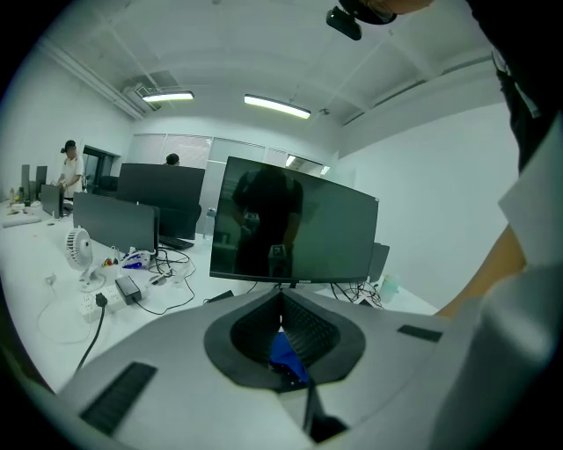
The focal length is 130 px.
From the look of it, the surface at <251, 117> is 8.2 ft from the camera.
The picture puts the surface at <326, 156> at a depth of 9.7 ft.
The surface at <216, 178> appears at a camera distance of 8.6 ft.
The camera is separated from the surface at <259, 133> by 8.5 ft.
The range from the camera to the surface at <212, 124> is 7.8 ft.
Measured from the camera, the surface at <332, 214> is 1.5 ft away.
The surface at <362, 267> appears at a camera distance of 1.6 ft.
